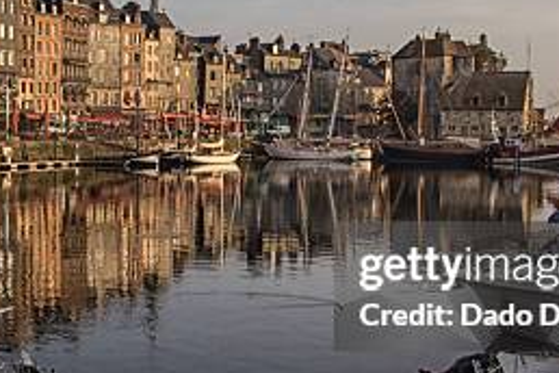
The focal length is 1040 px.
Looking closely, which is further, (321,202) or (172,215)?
(321,202)

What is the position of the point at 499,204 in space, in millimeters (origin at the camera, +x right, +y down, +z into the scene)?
(15556, 1273, 74892)

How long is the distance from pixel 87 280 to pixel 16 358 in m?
12.0

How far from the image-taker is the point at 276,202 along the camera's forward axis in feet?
234

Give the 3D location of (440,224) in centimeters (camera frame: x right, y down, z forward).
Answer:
(932, 218, 6106)

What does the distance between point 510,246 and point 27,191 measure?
40307 mm

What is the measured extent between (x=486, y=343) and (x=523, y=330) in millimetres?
1456

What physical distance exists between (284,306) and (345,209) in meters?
35.1

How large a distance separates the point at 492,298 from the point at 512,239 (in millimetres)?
23500

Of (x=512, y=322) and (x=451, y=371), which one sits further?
(x=512, y=322)

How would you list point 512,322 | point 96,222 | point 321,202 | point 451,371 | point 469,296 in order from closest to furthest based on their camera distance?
point 451,371 < point 512,322 < point 469,296 < point 96,222 < point 321,202

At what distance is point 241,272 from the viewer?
40118mm

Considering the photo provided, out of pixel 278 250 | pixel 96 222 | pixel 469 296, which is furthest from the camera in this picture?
pixel 96 222

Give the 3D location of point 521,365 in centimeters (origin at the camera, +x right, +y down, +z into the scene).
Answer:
(466, 345, 2061)

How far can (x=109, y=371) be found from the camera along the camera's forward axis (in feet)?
80.6

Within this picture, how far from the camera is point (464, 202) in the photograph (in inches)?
3010

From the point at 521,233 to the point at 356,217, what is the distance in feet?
36.6

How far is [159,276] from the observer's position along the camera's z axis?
127ft

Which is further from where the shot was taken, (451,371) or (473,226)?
(473,226)

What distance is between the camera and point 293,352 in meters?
27.1

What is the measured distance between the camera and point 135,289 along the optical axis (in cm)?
3571

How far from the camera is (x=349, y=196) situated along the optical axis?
7867 cm

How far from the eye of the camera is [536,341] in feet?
81.4
